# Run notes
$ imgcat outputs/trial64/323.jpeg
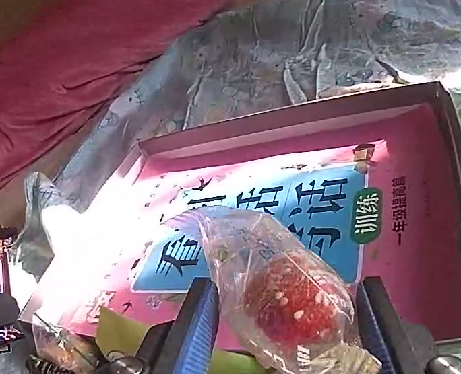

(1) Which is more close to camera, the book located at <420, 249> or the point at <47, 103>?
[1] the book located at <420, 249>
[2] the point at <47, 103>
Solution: 1
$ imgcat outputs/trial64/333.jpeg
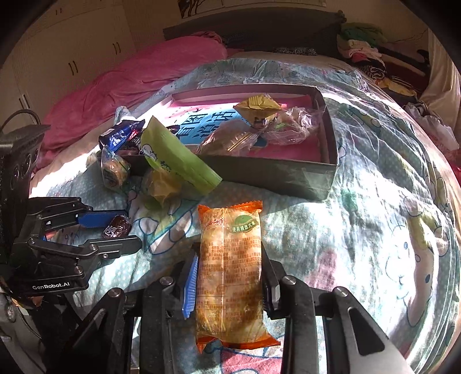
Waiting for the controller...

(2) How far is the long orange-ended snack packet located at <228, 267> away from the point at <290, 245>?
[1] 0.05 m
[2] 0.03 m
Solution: 1
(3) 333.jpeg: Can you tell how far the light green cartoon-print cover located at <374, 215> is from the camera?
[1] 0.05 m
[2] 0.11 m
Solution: 2
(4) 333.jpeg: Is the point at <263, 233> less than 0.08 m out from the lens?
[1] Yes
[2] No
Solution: 2
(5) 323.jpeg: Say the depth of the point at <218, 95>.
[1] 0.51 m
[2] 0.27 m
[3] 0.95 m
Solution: 1
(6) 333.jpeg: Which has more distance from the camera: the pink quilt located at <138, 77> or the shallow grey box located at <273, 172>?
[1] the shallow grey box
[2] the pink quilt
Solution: 2
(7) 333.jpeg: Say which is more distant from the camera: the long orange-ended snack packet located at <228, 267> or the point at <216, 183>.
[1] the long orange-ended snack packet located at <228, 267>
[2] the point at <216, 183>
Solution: 2
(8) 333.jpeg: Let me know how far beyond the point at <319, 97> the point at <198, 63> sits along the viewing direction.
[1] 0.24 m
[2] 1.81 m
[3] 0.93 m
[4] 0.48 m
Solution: 4
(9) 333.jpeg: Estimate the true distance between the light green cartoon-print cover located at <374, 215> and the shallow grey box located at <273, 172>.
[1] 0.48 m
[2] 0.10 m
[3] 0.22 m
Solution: 2
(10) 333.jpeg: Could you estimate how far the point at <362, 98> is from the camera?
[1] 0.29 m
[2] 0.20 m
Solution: 1
